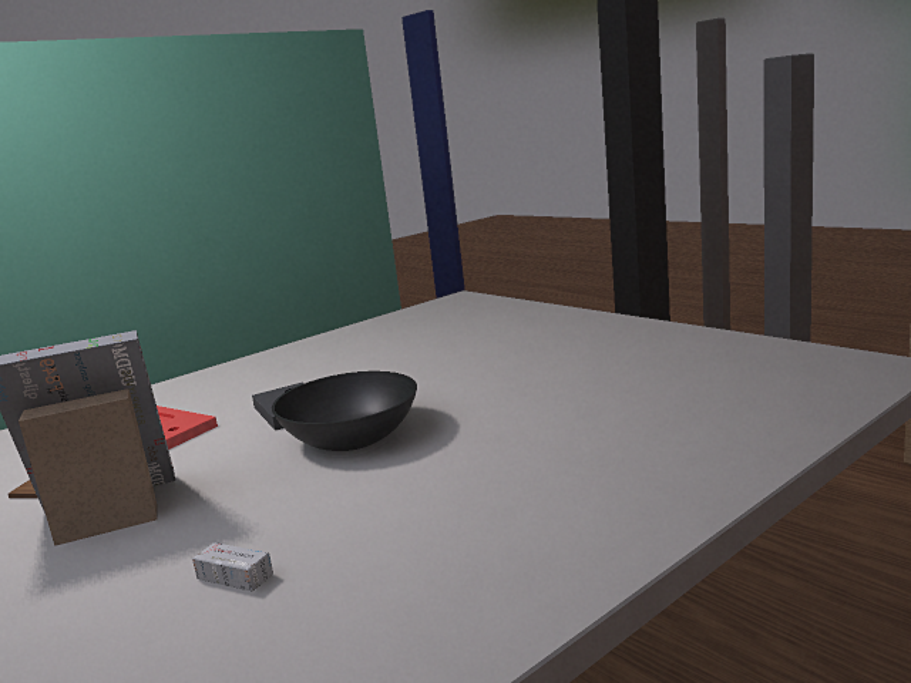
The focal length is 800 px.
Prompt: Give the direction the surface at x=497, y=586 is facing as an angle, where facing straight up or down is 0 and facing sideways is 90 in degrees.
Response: 0

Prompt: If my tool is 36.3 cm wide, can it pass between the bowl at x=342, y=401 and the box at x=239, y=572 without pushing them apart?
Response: No.

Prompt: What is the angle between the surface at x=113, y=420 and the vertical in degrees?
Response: 0

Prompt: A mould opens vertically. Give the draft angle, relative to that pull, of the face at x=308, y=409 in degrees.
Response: 37

